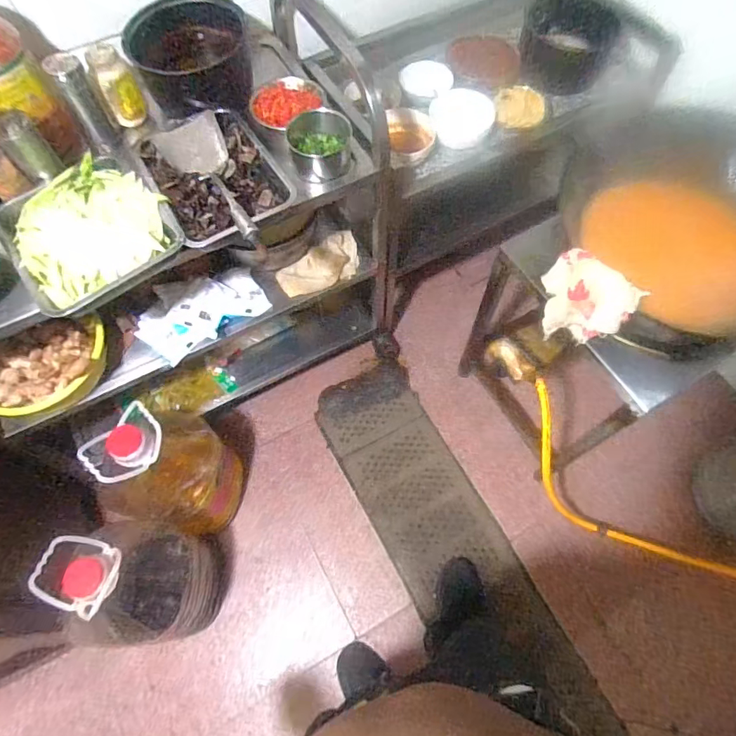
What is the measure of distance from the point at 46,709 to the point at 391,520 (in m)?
0.97

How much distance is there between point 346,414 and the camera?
1560mm

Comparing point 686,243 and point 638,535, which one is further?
point 638,535

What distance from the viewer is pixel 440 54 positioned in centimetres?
124.7

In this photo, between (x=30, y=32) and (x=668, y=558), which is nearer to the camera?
(x=30, y=32)

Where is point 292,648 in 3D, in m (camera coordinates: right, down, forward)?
(-0.195, 0.730, 1.250)

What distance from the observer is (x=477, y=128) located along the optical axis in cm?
109.1

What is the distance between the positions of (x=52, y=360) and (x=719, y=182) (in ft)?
4.45

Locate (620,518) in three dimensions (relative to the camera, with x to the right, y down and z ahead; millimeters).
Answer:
(748, 446, 1422)

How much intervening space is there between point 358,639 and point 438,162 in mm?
1207

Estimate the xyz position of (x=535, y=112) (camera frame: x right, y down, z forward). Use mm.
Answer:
(390, -596, 1122)

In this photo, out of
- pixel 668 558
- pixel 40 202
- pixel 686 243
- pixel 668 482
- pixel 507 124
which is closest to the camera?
pixel 40 202

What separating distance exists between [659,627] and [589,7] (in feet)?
5.16

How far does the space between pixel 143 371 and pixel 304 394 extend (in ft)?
1.92

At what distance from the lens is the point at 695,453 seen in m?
1.37

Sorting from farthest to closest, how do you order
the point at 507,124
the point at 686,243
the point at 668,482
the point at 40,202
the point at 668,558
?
the point at 668,482 > the point at 668,558 > the point at 507,124 > the point at 686,243 > the point at 40,202

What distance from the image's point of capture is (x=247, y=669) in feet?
4.04

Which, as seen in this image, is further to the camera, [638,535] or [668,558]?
[638,535]

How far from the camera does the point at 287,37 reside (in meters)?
1.08

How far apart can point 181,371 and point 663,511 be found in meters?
1.43

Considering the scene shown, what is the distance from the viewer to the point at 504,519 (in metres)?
1.43

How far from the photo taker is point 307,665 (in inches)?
48.50

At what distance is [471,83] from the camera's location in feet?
3.69
